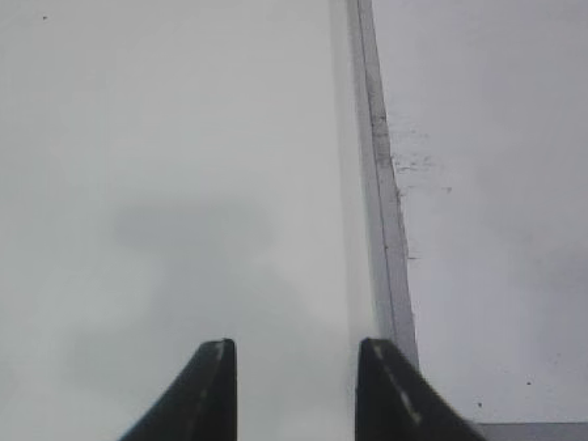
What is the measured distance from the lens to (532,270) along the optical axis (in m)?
0.369

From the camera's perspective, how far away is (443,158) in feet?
1.398

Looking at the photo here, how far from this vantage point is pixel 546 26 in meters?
0.506

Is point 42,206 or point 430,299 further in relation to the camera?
point 42,206

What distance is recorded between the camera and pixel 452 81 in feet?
1.552

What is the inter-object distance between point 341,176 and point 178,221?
109 millimetres

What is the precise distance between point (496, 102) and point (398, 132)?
75 mm

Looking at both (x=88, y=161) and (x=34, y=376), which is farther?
(x=88, y=161)

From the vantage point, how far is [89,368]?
1.135 feet

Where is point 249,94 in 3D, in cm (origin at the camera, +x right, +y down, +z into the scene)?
(-3.3, -9.4, 47.8)

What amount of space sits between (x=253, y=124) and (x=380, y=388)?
374 millimetres

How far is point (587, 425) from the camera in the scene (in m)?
0.312

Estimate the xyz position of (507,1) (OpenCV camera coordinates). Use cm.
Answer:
(17.3, -17.8, 52.9)

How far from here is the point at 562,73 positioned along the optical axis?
0.471 m

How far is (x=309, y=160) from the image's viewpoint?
0.433 metres

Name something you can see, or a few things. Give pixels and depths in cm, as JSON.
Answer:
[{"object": "board", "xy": [545, 186], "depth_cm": 40.6}]

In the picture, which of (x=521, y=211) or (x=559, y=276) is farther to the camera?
(x=521, y=211)

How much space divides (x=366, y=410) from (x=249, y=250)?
0.285m
